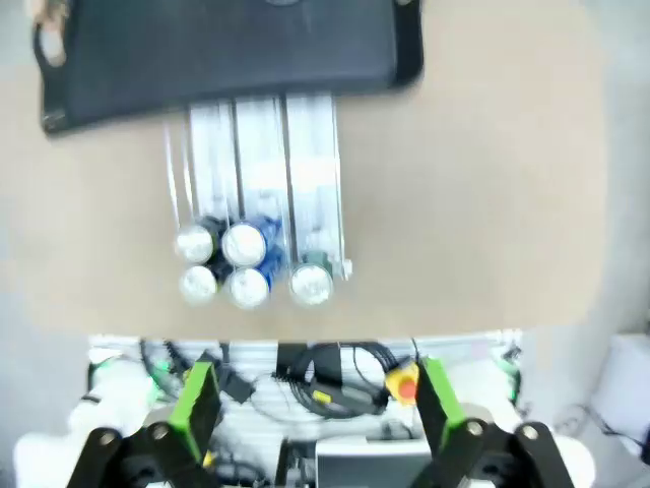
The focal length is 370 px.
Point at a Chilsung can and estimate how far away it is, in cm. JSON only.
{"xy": [247, 241], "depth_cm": 42.2}
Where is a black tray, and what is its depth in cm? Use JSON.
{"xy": [140, 56], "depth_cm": 46.4}
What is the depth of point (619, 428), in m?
1.369
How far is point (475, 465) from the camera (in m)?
0.086
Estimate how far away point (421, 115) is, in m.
0.505
